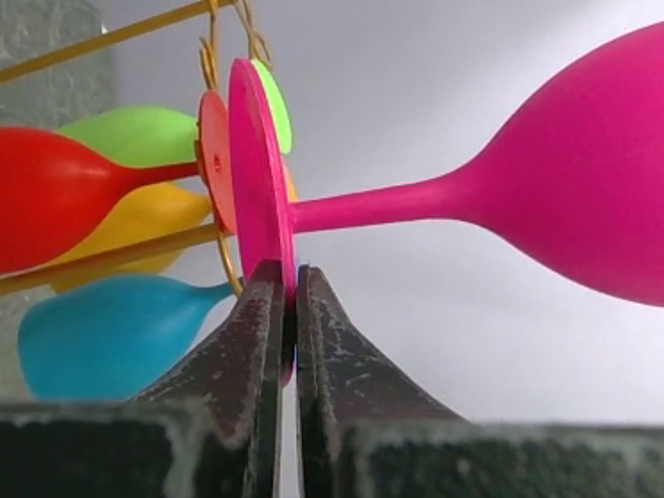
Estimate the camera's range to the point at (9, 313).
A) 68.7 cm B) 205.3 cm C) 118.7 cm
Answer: A) 68.7 cm
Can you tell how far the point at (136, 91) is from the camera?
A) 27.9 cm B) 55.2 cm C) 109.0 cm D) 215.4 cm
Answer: C) 109.0 cm
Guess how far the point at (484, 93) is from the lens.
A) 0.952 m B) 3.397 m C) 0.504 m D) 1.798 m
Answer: A) 0.952 m
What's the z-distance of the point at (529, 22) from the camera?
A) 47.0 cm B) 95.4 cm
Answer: B) 95.4 cm
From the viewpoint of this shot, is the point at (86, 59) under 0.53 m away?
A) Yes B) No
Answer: B) No
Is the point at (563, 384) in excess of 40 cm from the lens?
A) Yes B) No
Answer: A) Yes
